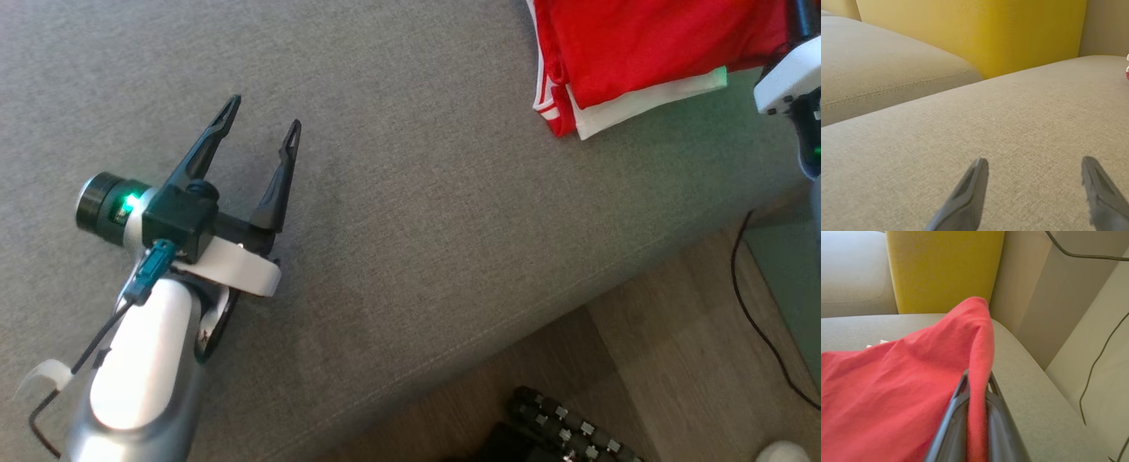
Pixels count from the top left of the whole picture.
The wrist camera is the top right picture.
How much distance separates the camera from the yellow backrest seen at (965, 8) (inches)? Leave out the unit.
24.9
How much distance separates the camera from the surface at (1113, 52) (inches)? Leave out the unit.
25.0
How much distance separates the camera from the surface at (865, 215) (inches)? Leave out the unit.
5.2
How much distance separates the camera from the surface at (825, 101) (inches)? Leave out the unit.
16.7
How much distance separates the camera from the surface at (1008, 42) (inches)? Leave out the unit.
22.6
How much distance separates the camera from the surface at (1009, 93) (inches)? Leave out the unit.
11.1
